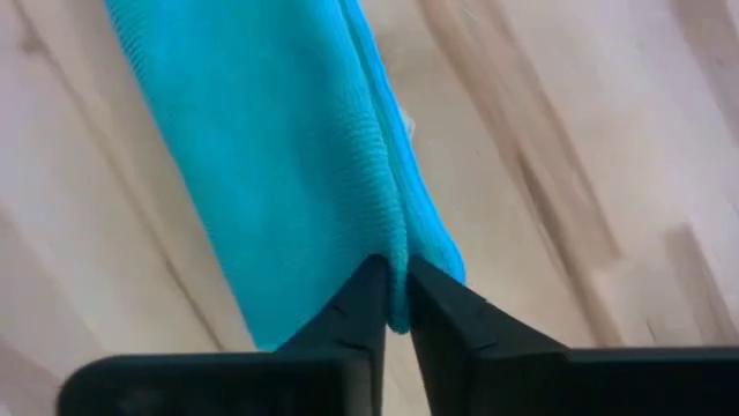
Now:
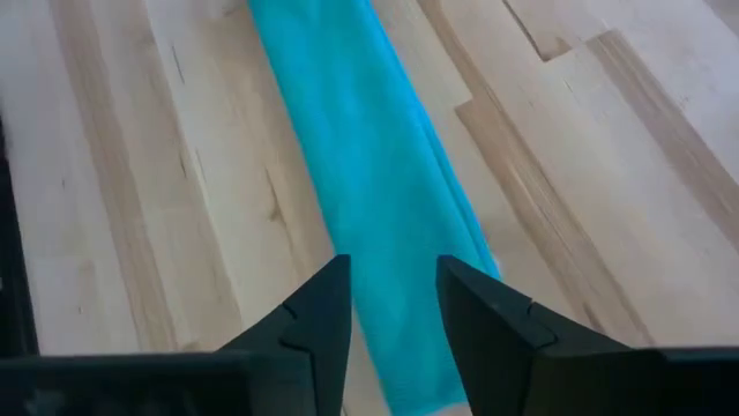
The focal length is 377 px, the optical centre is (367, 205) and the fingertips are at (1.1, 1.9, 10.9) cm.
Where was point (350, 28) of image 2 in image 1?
out of view
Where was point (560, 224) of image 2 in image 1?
[488, 34]
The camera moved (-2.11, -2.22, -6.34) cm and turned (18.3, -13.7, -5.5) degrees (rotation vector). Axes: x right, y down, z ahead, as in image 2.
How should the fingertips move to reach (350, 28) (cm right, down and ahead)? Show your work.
In image 1: out of view, so can't triangulate
Estimated depth ≈ 23.6 cm
Right of the camera = (x - centre x) × depth / focal length = (350 - 367) × 23.6 / 377 = -1.1 cm
Down from the camera = (y - centre y) × depth / focal length = (28 - 205) × 23.6 / 377 = -11.1 cm
Offset = (right, down, depth) - fingertips = (-1.1, -11.1, 23.6) - (1.1, 1.9, 10.9) = (-2.2, -13.0, 12.7) cm
If I closed now, would that point be between the fingertips? no
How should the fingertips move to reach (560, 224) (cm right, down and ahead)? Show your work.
In image 1: (488, 34)
Lens distortion: small
Without the rotation = (488, 34) rotated by (-18.3, 13.7, 5.5) degrees = (593, 171)
Parallax in y = 171 - 224 = -53 px
Pixels from centre = 171 - 205 = -34 px
Depth = (focal length × move down - pixels from centre × move ahead) / parallax = (377 × (-2.22) - (-34) × (-6.34)) / (-53) = (-836.94 - 215.56) / (-53) = -1052.5 / (-53) = 19.9 cm
Right of the camera = (x - centre x) × depth / focal length = (560 - 367) × 19.9 / 377 = 10.2 cm
Down from the camera = (y - centre y) × depth / focal length = (224 - 205) × 19.9 / 377 = 1.0 cm
Offset = (right, down, depth) - fingertips = (10.2, 1.0, 19.9) - (1.1, 1.9, 10.9) = (9.1, -0.9, 9.0) cm
If I closed now, would that point be between the fingertips? no
